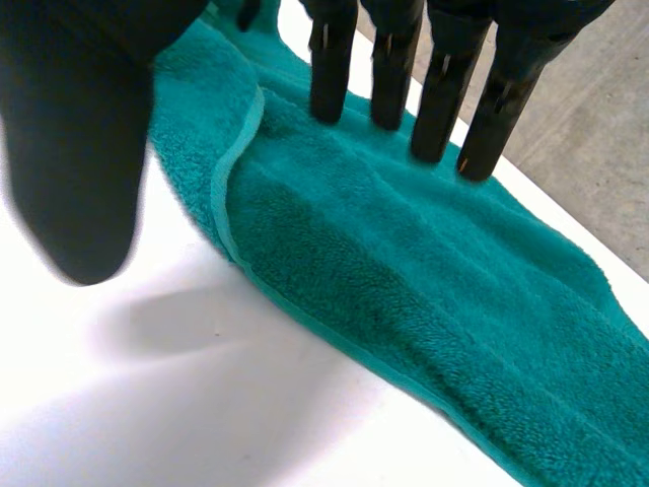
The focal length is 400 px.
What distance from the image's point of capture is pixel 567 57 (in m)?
0.592

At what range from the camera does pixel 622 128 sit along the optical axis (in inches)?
21.75

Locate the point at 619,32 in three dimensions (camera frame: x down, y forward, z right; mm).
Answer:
(-286, 547, 411)

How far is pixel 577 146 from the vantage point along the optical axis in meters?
0.593

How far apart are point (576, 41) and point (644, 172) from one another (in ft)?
0.708

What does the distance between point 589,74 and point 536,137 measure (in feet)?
0.350

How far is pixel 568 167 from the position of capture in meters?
0.604

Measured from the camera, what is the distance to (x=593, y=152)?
57.9 centimetres

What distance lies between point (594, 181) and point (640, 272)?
0.142 meters

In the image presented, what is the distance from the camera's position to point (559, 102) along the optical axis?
1.983 feet

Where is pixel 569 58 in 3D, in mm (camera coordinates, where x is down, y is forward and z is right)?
(-271, 590, 370)

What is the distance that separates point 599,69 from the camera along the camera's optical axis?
0.565m

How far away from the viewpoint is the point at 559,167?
0.612 meters

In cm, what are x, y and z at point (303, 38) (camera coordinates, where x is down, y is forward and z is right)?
(-27.6, 54.3, -2.4)

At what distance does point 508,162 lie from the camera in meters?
0.646
